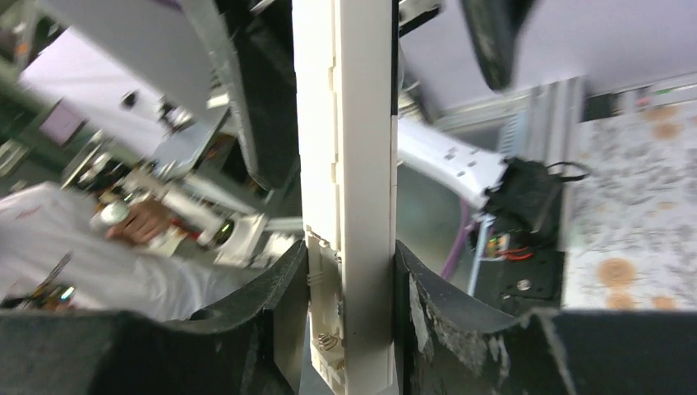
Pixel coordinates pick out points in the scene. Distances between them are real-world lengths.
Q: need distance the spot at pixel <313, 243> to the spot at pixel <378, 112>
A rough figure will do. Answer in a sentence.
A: It's about 0.05 m.
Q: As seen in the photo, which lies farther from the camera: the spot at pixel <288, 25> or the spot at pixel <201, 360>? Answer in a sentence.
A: The more distant is the spot at pixel <288, 25>.
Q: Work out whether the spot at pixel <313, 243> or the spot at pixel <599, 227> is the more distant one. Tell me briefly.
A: the spot at pixel <599, 227>
